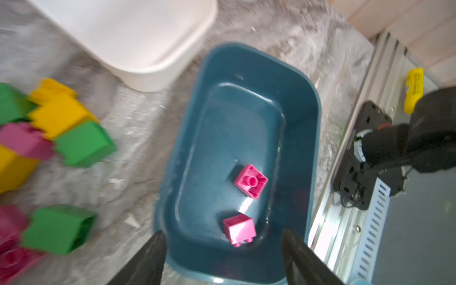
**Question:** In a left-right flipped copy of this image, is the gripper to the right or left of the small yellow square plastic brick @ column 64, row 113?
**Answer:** Left.

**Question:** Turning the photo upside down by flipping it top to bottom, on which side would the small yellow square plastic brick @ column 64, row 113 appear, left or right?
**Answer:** Left.

